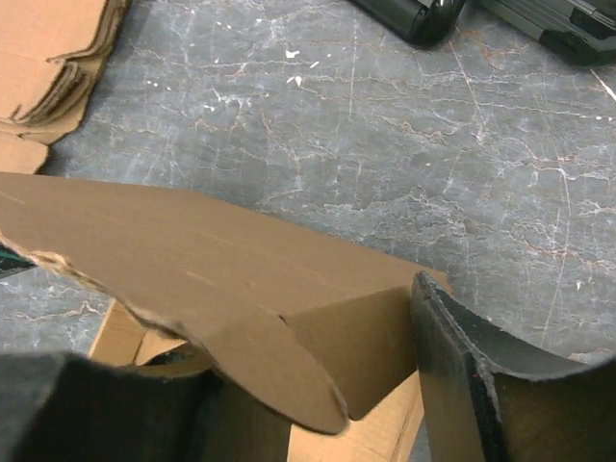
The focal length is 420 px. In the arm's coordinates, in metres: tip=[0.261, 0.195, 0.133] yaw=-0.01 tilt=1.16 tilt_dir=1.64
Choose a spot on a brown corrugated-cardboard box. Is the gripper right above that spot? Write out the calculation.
Brown corrugated-cardboard box: at (280, 297)
Going straight down, the gripper lands at: (357, 279)
Offset right in the picture ≈ -0.014 m
Offset up in the picture ≈ -0.011 m
Picture right, in the arm's axes = (cos(yaw), sin(yaw)) = (cos(-0.01), sin(-0.01)) = (1.000, -0.010)
Picture up, in the arm's axes = (-sin(yaw), cos(yaw)) = (0.010, 1.000)
Move = offset right · picture right + offset up · picture up = -0.014 · (1.000, -0.010) + (-0.011) · (0.010, 1.000) = (-0.014, -0.011) m
New position = tip + move = (0.261, 0.195) + (-0.014, -0.011) = (0.247, 0.184) m
Distance to move = √((-0.014)² + (-0.011)²) = 0.018 m
Lined up (within 0.02 m)? 0.018 < 0.02, so yes
